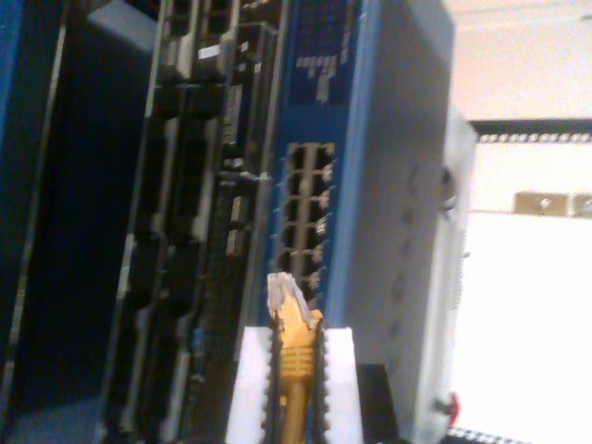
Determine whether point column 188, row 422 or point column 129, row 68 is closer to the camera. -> Point column 188, row 422
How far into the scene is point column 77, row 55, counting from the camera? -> 419 mm
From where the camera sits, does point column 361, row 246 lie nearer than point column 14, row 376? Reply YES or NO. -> YES
